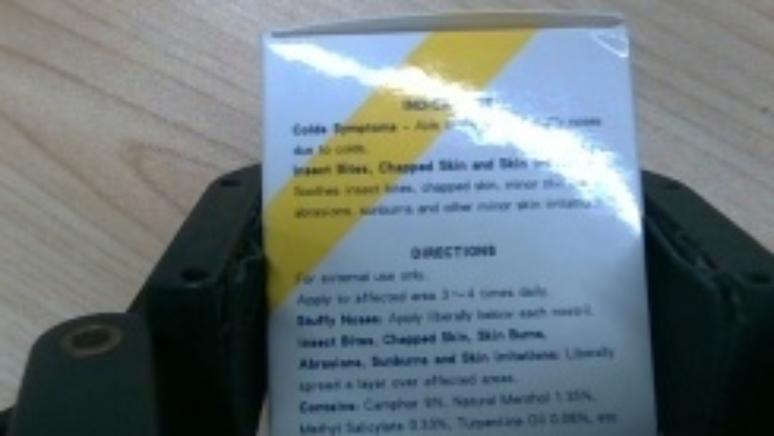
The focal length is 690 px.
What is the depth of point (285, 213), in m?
0.08
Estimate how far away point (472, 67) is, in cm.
8.4
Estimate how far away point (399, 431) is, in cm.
7.9
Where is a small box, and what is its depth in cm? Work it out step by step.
Location: (462, 415)
Opposite edges: (269, 287), (641, 274)
Span in pixels = sqrt((641 - 269)^2 + (287 - 274)^2) = 372 px
Actual span ≈ 4.4 cm
Depth = focal length * actual span / span in pixels = 690 * 4.4 / 372 = 8.2 cm
